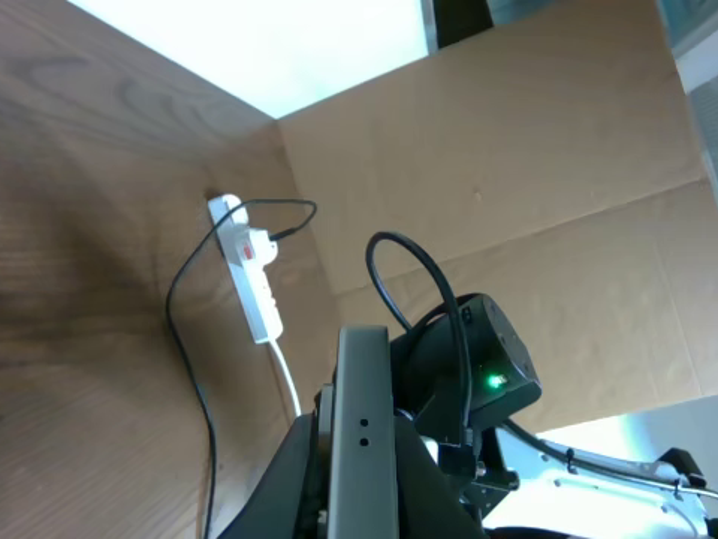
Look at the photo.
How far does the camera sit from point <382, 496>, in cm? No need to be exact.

Approx. 7 cm.

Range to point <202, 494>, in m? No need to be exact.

Approx. 0.47 m.

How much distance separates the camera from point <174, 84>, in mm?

Approx. 680 mm.

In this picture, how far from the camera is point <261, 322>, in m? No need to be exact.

Approx. 0.67 m.

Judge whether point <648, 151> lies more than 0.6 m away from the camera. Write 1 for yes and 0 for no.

1

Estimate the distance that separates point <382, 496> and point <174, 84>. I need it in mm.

Approx. 726 mm.

